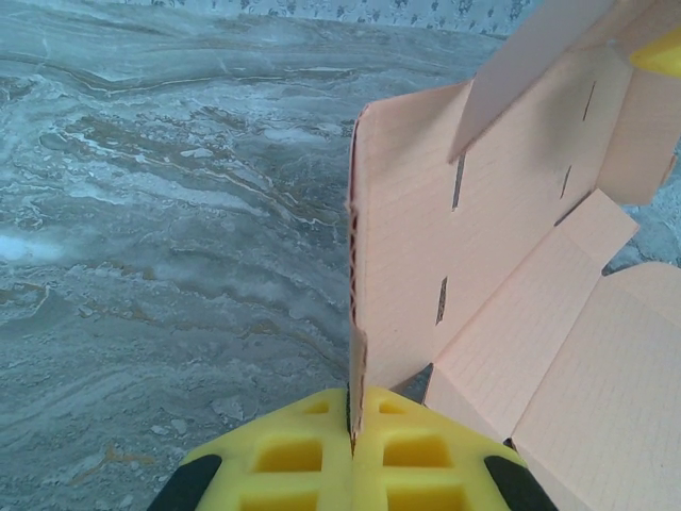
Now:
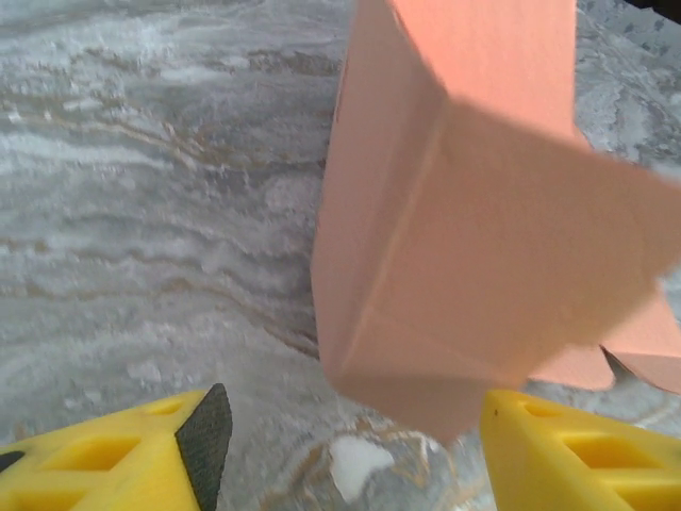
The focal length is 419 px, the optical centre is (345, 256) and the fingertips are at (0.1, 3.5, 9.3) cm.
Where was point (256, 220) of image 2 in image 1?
[342, 274]
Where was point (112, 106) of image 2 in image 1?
[221, 157]
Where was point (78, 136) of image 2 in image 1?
[189, 180]
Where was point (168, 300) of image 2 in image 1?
[256, 340]
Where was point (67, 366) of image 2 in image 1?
[159, 392]
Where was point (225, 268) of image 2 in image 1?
[310, 316]
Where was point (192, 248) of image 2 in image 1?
[281, 293]
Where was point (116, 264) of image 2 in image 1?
[211, 299]
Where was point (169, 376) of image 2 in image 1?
[251, 416]
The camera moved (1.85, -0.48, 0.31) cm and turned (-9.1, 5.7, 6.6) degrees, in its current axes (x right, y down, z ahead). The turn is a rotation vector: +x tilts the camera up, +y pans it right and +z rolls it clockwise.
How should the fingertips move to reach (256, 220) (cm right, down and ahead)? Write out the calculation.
Match in image 1: (342, 274)
Lens distortion: small
Corrected for the turn = (342, 274) rotated by (9.1, -5.7, -6.6) degrees = (298, 210)
Shift in x = 298 - 256 = 42 px
Pixels from centre = 298 - 345 = -47 px
Depth = (focal length · move right - pixels from centre · move ahead) / shift = (419 · 1.85 - (-47) · 0.31) / 42 = (775.15 - (-14.57)) / 42 = 789.72 / 42 = 18.8 cm
Right of the camera = (x - centre x) · depth / focal length = (256 - 345) · 18.8 / 419 = -4.0 cm
Down from the camera = (y - centre y) · depth / focal length = (220 - 256) · 18.8 / 419 = -1.6 cm
From the fingertips = (right, down, depth) - fingertips = (-4.0, -1.6, 18.8) - (0.1, 3.5, 9.3) = (-4.1, -5.1, 9.5) cm
Between the fingers? no
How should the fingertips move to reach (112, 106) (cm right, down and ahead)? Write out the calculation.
Match in image 1: (221, 157)
Lens distortion: small
Corrected for the turn = (221, 157) rotated by (9.1, -5.7, -6.6) degrees = (151, 97)
Shift in x = 151 - 112 = 39 px
Pixels from centre = 151 - 345 = -194 px
Depth = (focal length · move right - pixels from centre · move ahead) / shift = (419 · 1.85 - (-194) · 0.31) / 39 = (775.15 - (-60.14)) / 39 = 835.29 / 39 = 21.4 cm
Right of the camera ≈ -12.1 cm
Down from the camera ≈ -7.7 cm
From the fingertips = (right, down, depth) - fingertips = (-12.1, -7.7, 21.4) - (0.1, 3.5, 9.3) = (-12.2, -11.2, 12.1) cm
Between the fingers? no
